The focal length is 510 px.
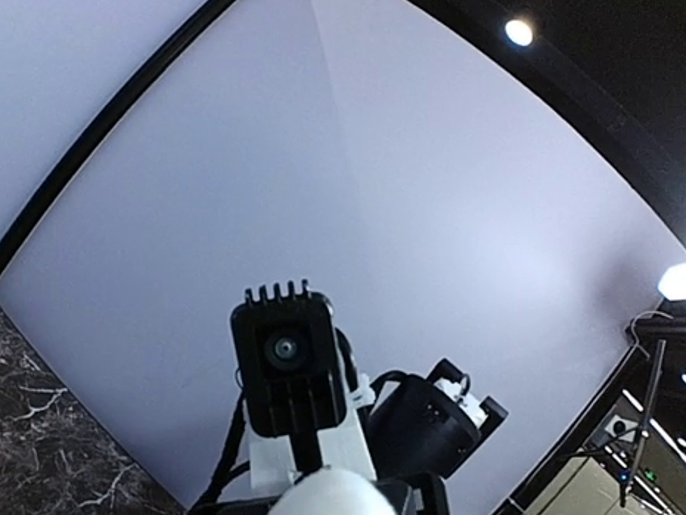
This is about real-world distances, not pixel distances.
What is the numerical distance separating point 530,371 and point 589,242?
247mm

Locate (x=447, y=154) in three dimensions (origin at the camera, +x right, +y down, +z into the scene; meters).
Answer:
(0.180, -0.178, 0.850)

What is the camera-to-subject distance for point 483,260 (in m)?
0.824

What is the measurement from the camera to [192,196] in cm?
86.3

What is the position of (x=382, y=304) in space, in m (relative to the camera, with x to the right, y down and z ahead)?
(0.065, 0.077, 0.822)

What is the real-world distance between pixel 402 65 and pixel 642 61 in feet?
5.964

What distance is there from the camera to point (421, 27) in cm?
88.5

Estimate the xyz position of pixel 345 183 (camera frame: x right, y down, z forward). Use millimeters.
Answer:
(5, -125, 852)

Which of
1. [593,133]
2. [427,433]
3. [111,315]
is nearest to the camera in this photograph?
[427,433]

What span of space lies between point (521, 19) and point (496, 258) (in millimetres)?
2007

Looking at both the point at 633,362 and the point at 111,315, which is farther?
the point at 111,315

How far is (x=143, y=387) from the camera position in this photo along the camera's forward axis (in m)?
0.821

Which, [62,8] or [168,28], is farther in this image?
[168,28]

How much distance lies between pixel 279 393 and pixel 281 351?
0.050 feet

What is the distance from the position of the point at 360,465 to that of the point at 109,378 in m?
0.778

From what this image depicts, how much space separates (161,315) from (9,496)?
436 mm

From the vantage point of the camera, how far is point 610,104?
2369mm

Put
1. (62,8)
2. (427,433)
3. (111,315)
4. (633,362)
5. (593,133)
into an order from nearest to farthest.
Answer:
(427,433) < (62,8) < (633,362) < (111,315) < (593,133)

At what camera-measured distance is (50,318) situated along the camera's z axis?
0.848m

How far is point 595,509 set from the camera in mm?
4234

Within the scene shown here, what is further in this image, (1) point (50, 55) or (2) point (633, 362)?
(2) point (633, 362)

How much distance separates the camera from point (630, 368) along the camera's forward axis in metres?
0.774

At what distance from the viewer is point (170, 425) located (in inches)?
31.88
